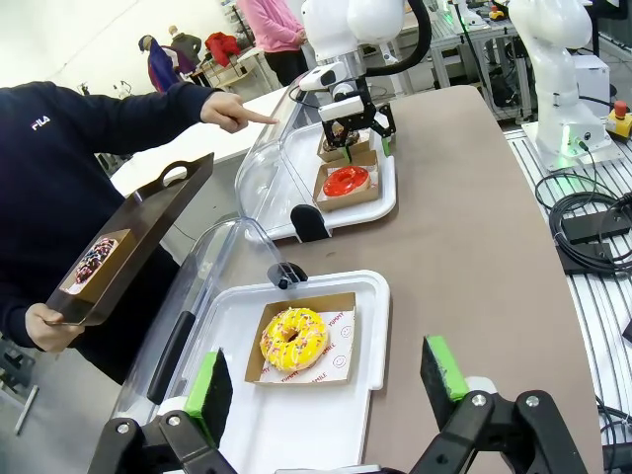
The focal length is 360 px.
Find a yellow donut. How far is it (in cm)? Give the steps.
Pixel: (292, 345)
Endpoints: (276, 366), (313, 311)
Size in pixels = √((313 - 276)² + (366 - 311)²) = 66 px
Real size ≈ 9.0 cm
Distance from the camera = focal length × real size / size in pixels = 360 × 9.0 / 66 = 49.1 cm
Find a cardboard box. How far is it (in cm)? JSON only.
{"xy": [337, 308], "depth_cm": 49.2}
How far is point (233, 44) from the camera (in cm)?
338.7
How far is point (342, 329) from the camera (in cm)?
46.6
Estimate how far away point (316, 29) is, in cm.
54.7
